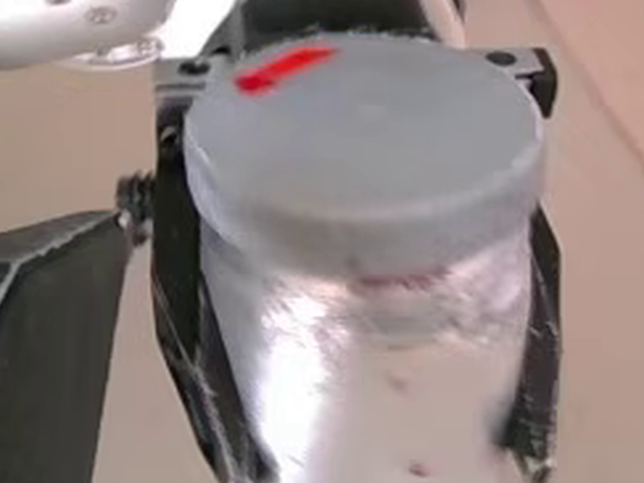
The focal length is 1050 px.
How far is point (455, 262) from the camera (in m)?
0.12
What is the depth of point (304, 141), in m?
0.13
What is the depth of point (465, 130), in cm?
13.4
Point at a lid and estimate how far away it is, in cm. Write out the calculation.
Position in the image: (349, 154)
Endpoints: (186, 155), (542, 155)
Size in pixels = 542 - 186 = 356 px
True size ≈ 4.4 cm
Depth = focal length * true size / size in pixels = 1050 * 4.4 / 356 = 13.0 cm
